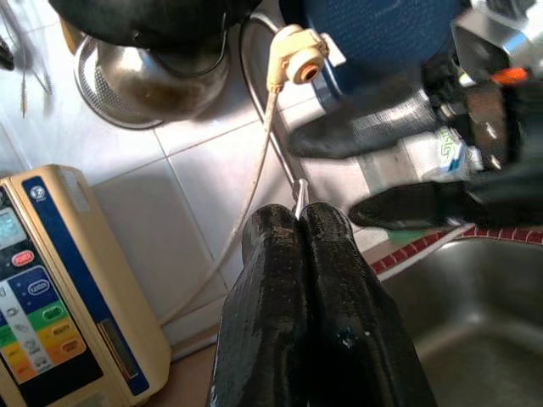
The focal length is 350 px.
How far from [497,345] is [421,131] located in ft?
1.57

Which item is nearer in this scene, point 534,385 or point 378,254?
point 534,385

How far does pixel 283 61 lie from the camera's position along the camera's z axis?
1.201ft

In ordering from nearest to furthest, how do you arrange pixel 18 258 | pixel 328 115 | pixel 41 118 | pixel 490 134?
pixel 490 134
pixel 328 115
pixel 18 258
pixel 41 118

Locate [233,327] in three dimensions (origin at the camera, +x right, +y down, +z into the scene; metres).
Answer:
(-0.006, 0.022, 0.058)

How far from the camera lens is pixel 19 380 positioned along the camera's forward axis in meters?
0.33

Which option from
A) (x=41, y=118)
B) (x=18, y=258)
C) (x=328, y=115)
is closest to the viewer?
(x=328, y=115)

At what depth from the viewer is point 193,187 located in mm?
539

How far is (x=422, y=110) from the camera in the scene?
12.9cm

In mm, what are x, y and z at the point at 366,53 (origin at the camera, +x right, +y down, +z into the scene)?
(151, -234, 534)

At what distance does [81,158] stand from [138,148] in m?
0.08

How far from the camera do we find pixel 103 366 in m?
0.35

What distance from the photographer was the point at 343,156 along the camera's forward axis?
0.15m

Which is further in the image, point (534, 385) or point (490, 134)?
point (534, 385)

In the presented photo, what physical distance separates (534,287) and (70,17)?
63.7 centimetres

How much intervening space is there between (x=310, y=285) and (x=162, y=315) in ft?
1.67

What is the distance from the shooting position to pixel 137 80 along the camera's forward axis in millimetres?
428

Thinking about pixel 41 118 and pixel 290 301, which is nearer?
pixel 290 301

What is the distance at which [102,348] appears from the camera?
1.147 ft

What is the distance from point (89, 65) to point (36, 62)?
0.09 metres

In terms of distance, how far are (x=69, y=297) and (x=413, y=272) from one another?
0.44 m

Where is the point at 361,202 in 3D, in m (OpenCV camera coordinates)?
(0.040, 0.000, 0.152)

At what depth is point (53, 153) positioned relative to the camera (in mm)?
498
